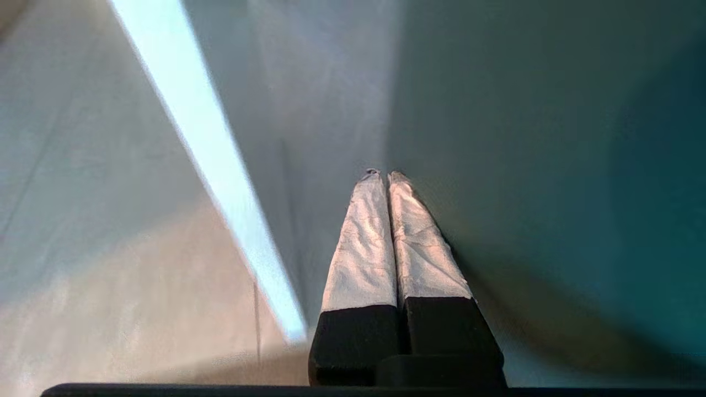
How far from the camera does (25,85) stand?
1277 mm

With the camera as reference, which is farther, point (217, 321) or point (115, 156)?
point (115, 156)

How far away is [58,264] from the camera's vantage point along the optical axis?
0.818 meters

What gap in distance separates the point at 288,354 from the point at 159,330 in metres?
0.273

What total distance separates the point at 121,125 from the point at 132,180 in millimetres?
268

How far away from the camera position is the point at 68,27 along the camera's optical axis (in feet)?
5.027

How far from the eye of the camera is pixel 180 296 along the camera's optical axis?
766mm

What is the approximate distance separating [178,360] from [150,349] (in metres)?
0.066

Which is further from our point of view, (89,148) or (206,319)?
(89,148)

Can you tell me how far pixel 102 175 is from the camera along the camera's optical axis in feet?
3.291

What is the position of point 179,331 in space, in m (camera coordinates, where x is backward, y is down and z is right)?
(-0.718, 0.259, -0.351)

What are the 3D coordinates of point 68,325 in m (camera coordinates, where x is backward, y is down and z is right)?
(-0.727, 0.251, -0.586)

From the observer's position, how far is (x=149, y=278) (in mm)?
794

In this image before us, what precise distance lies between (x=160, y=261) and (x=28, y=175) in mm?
544

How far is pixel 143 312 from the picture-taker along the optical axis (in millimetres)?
744

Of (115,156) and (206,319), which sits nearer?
(206,319)

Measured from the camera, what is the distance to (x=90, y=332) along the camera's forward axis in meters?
0.719

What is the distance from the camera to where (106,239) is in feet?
2.835

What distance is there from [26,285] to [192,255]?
0.355 m

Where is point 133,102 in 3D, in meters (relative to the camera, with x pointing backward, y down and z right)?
(-1.213, -0.344, -0.753)

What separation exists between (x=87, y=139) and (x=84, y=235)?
1.286ft
